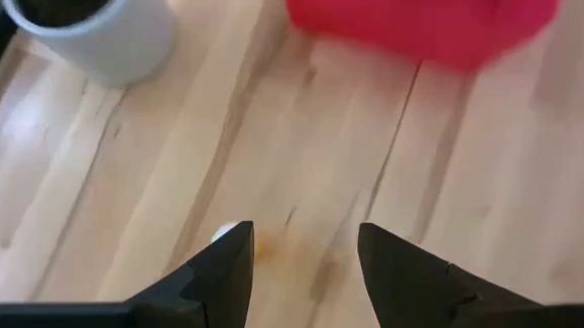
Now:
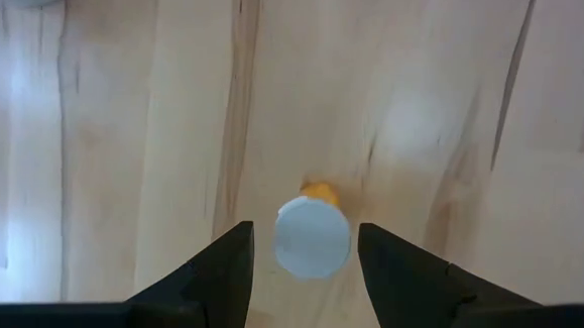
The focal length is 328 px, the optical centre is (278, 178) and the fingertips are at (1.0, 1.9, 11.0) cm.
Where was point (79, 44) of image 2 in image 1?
[123, 117]
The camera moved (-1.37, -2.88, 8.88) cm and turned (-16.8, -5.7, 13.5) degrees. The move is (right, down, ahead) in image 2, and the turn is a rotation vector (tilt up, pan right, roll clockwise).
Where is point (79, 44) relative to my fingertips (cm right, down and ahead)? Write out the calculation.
Match in image 1: (123, 117)
Lens distortion: small
Corrected for the turn = (123, 117) rotated by (16.8, 5.7, -13.5) degrees = (128, 53)
Shift in x = 128 − 79 = 49 px
Pixels from centre = 128 − 278 = -150 px
Depth = (focal length × move right − pixels from centre × move ahead) ÷ shift = (328 × (-1.37) − (-150) × 8.88) ÷ 49 = (-449.36 − (-1332)) ÷ 49 = 882.64 ÷ 49 = 18.0 cm
Right of the camera ≈ -11.1 cm
Down from the camera ≈ -7.4 cm
Offset = (right, down, depth) − fingertips = (-11.1, -7.4, 18.0) − (1.0, 1.9, 11.0) = (-12.1, -9.3, 7.0) cm
If I closed now, would that point be between the fingertips? no
